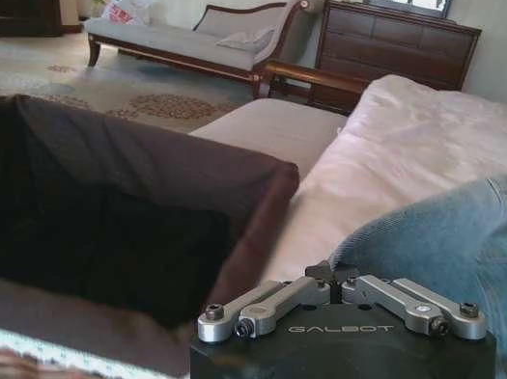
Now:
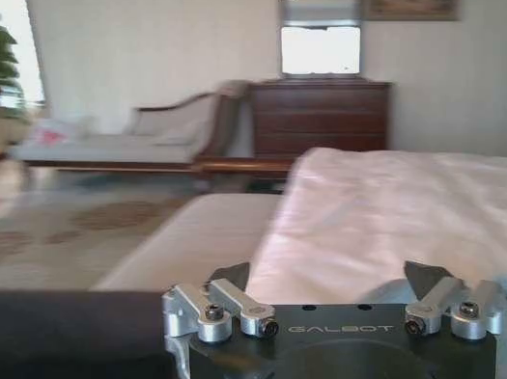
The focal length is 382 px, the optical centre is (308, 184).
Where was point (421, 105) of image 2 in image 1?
[503, 63]
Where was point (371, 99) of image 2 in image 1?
[451, 44]
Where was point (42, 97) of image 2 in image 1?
out of view
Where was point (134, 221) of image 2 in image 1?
[187, 115]
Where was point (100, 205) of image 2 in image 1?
[157, 94]
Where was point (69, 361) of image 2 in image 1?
[134, 196]
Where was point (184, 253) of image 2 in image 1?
[242, 143]
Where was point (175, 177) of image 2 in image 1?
[231, 84]
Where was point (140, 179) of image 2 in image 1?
[198, 79]
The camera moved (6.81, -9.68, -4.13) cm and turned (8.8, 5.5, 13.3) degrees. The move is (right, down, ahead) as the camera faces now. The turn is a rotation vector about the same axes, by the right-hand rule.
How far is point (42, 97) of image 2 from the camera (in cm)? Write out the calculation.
Same point in image 1: out of view, so can't triangulate
Estimated depth ≈ 370.7 cm
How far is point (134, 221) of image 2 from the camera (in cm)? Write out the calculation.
Same point in image 1: (187, 115)
Lens distortion: small
With the camera's turn undone = (187, 115) rotated by (-8.8, -5.5, -13.3) degrees = (141, 207)
Disparity in y = 207 - 221 = -14 px
Pixels from centre = 207 - 184 = 23 px
Depth = (focal length * move down - pixels from centre * move ahead) / disparity = (382 * (-9.68) - 23 * (-4.13)) / (-14) = (-3697.76 - (-94.99)) / (-14) = -3602.77 / (-14) = 257.3 cm
